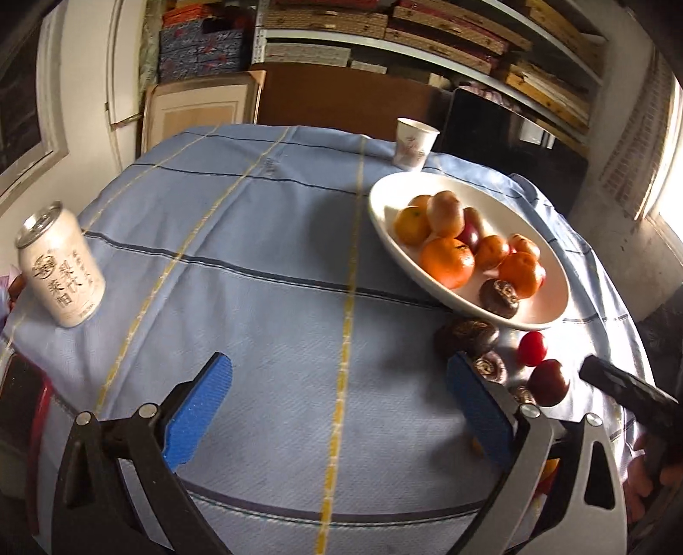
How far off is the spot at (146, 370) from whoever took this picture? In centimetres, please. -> 13.3cm
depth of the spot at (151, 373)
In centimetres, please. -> 13.3cm
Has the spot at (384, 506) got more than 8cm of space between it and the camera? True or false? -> true
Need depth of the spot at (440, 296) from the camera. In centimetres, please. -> 18.6cm
